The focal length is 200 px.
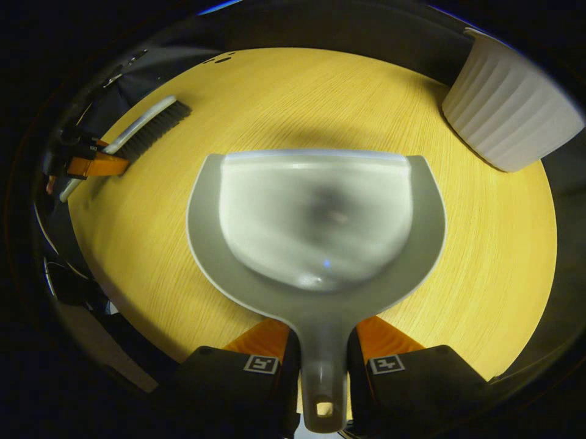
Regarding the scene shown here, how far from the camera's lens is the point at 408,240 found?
147 millimetres

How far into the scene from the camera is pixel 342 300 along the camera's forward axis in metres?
0.133

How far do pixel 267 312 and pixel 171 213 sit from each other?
16.2cm

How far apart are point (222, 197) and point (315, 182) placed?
9.1 cm

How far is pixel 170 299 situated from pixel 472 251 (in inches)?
12.86

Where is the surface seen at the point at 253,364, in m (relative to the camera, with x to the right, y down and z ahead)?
(-0.022, 0.072, 0.062)

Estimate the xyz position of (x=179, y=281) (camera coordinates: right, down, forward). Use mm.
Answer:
(-117, 68, 164)

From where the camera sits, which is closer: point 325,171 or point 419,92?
point 325,171

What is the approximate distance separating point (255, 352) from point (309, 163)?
0.171 meters

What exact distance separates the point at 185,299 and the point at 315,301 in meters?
0.129

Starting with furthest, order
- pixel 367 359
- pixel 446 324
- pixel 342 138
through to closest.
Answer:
1. pixel 342 138
2. pixel 446 324
3. pixel 367 359

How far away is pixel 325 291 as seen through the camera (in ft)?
0.478

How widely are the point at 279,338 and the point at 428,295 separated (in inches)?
5.39

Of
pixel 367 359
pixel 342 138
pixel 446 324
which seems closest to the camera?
pixel 367 359

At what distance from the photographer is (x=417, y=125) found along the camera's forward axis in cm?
20.0

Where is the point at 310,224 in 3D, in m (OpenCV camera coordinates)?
(0.015, 0.004, 0.167)

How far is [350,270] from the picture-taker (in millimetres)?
149

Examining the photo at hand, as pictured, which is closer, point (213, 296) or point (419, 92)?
point (213, 296)

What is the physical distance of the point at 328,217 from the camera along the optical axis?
16.6 centimetres

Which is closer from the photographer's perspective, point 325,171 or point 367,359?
point 367,359

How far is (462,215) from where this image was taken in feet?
0.501

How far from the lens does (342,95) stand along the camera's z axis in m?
0.231

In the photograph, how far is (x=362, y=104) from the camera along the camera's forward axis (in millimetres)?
220
